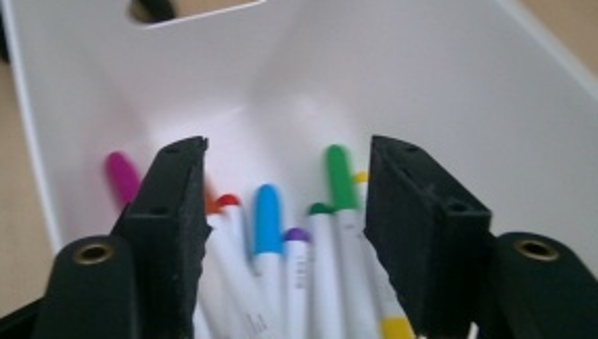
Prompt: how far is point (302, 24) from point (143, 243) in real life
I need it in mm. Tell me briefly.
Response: Estimated: 223mm.

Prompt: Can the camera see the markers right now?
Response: yes

